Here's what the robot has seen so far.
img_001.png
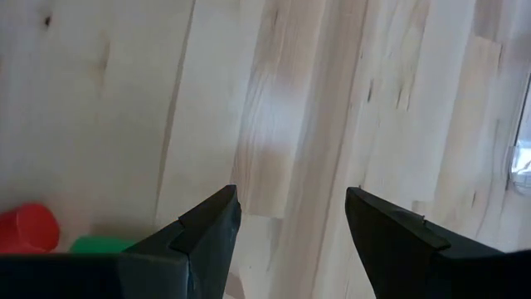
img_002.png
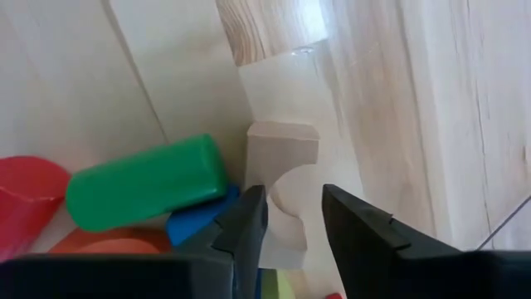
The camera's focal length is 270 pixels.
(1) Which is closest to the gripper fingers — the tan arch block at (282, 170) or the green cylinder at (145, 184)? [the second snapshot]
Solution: the tan arch block
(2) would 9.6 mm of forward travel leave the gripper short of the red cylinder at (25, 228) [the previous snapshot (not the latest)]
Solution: yes
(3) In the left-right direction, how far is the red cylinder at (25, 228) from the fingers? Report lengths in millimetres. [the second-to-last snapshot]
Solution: left 138 mm
